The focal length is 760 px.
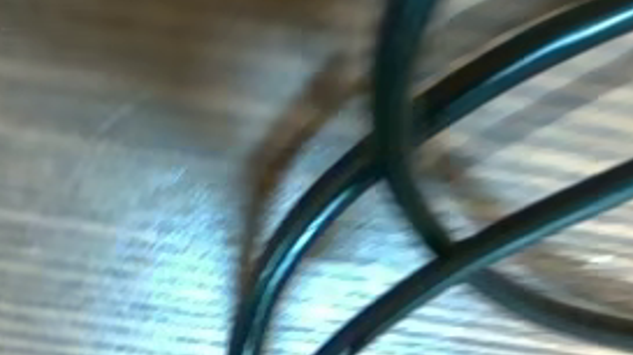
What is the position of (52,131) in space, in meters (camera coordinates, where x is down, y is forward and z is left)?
(-0.006, 0.099, 0.035)

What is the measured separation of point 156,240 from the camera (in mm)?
108

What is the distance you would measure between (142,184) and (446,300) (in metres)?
0.049

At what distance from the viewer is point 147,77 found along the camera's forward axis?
9.5cm

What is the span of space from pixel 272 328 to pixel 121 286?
0.079 ft

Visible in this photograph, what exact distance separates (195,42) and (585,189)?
55 mm

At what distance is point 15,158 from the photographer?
10.1 cm

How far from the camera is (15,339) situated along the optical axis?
118 mm

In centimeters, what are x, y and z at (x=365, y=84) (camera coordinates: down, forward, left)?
(-1.2, 9.6, -0.6)

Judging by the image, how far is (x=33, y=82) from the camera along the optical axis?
0.095 metres

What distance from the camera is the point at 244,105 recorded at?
0.098m

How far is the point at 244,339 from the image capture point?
4.58 inches

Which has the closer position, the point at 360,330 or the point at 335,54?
the point at 335,54

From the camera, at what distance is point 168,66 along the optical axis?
0.310ft

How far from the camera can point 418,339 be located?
119mm

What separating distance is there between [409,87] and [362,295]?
0.115ft

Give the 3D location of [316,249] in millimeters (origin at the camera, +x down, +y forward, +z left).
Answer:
(11, 110, 0)

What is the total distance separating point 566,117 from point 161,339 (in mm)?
69

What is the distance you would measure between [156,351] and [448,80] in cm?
6.3
